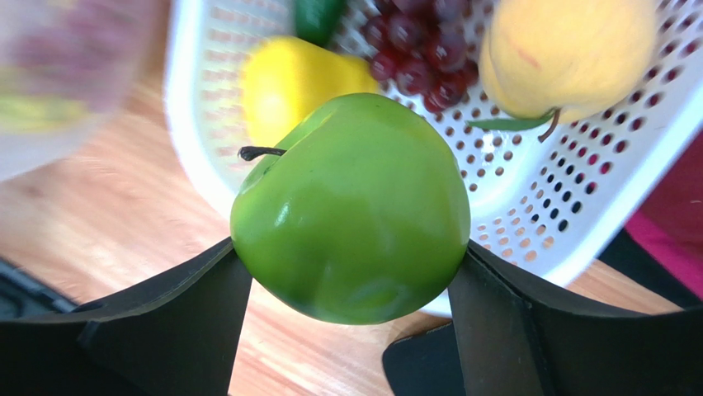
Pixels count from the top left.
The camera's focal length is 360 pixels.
(1) How far in front of the end effector tip, along its axis, is the basket @ (557, 190)? Report lengths in m. Digits only.
Solution: 0.053
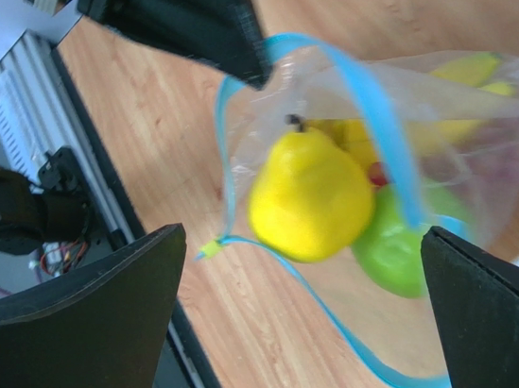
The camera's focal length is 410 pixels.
(2) How far in front of the end effector tip, along its axis, is the green fruit @ (387, 246)? Report lengths in m. Digits only.
Solution: 0.047
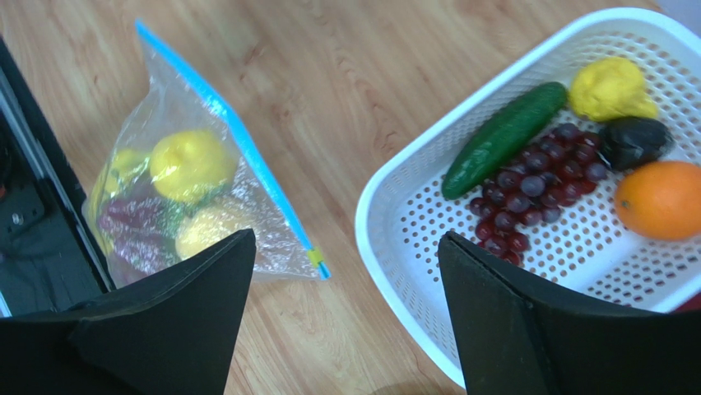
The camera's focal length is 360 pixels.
(3) How far in front of the end effector tip, along its axis, is the green fruit @ (502, 136)? Report lengths in m. Digits only.
Solution: 0.195
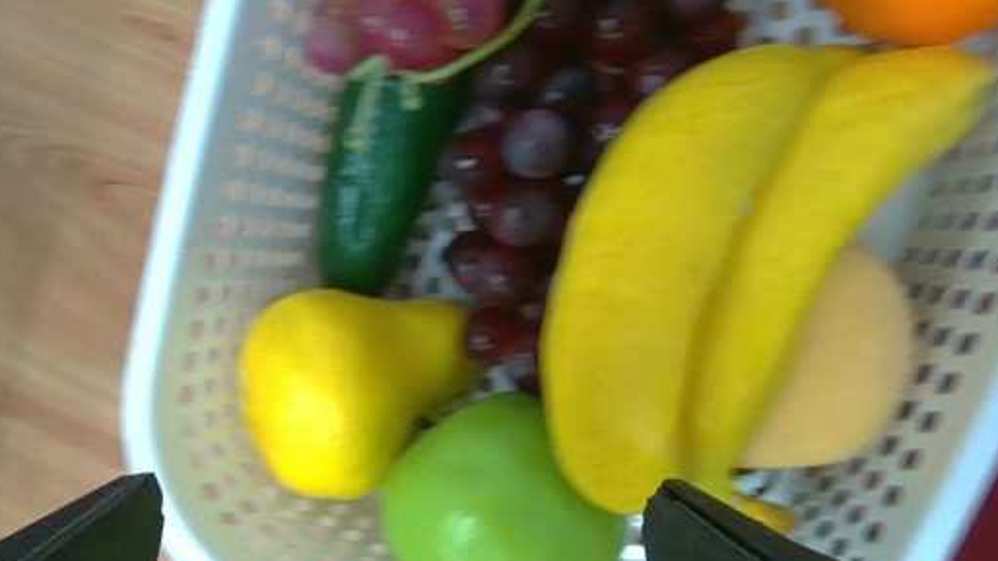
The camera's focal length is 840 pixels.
(4) How far in front of the end effector tip, along its axis, is the banana @ (694, 154)? Report lengths in m. Digits only.
Solution: 0.092
